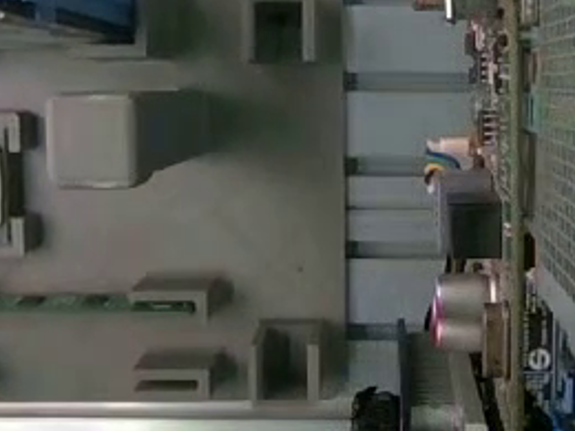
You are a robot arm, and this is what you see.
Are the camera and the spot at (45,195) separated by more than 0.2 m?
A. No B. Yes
B
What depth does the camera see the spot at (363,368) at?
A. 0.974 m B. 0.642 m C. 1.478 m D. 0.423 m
D
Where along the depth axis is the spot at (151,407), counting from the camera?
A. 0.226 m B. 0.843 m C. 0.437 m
C
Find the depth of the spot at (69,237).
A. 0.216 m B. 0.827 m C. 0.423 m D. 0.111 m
C
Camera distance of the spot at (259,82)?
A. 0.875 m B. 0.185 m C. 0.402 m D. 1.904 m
C
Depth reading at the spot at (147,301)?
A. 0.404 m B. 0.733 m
A
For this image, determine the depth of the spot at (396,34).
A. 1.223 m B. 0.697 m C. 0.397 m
C
